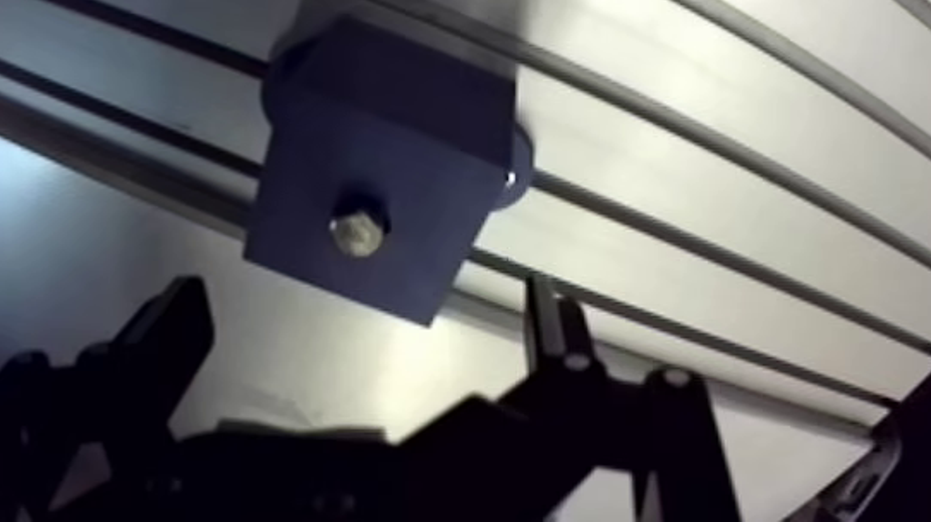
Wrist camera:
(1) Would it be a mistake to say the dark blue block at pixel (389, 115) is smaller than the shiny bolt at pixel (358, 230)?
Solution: Yes
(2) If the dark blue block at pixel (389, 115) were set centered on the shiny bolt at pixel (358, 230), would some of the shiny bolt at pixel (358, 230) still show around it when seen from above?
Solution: No
